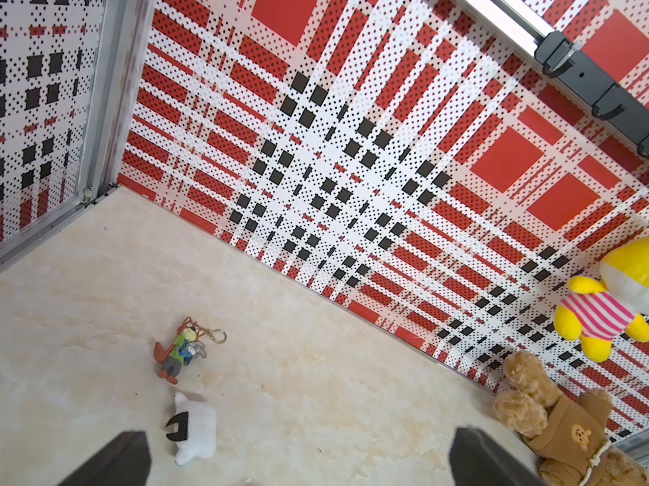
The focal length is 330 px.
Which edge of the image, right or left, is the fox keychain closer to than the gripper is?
left

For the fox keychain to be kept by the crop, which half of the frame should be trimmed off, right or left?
right

